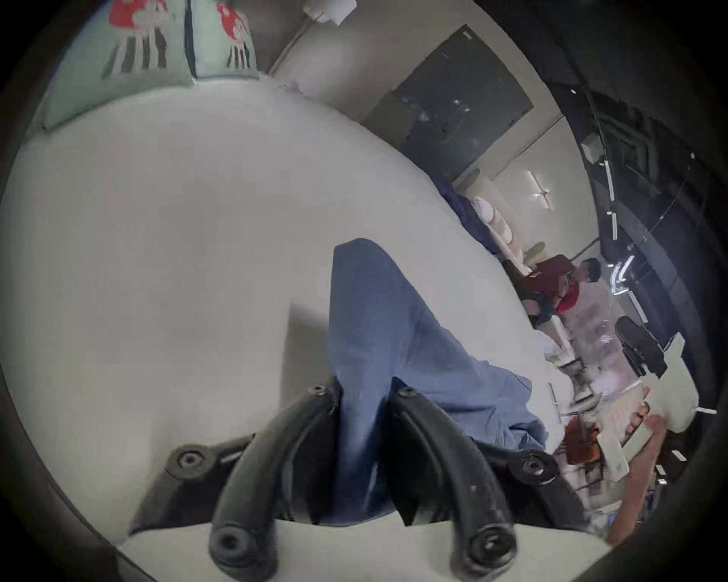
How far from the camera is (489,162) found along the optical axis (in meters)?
2.42

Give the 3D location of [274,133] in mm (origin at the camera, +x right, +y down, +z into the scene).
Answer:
(-168, -296, 311)

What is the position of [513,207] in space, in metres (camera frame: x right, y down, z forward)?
(2.528, -1.434, 2.919)

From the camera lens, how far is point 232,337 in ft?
0.39

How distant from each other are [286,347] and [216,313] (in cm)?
5.4

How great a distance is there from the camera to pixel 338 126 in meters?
0.62

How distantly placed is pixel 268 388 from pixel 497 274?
0.85 m

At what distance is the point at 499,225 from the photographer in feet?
8.50

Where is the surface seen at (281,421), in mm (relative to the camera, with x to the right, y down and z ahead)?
(-31, 49, 68)

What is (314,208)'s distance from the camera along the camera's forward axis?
0.813 feet

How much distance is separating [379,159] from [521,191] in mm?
3482

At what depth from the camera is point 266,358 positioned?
0.13 m

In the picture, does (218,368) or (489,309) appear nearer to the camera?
(218,368)

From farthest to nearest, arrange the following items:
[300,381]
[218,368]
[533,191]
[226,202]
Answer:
[533,191]
[226,202]
[300,381]
[218,368]

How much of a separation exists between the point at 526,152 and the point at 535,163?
0.887 feet

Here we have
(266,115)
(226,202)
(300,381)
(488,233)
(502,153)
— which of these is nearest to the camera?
(300,381)

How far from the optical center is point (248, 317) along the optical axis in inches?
5.24

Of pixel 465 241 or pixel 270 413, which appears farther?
pixel 465 241

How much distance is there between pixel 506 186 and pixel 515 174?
0.851 ft

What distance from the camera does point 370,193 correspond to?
1.248ft

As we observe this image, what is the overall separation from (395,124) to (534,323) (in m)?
1.92

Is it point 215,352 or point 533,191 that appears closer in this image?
point 215,352

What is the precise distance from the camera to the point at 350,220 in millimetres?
281
